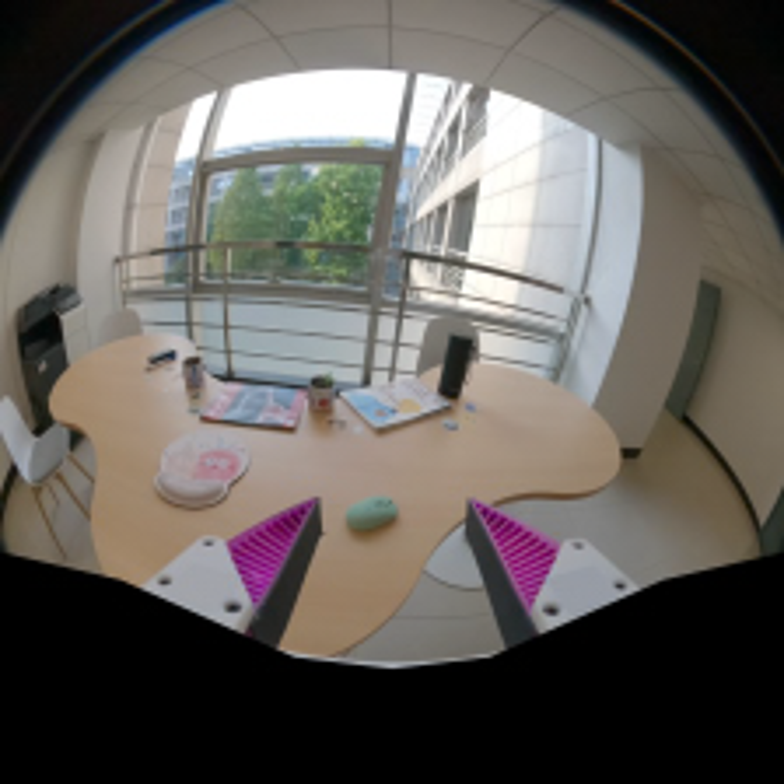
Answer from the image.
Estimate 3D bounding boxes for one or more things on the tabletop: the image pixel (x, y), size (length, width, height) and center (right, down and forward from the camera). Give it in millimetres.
green computer mouse: [369, 512]; [92, 54, 34]; [-38, 224, 528] mm

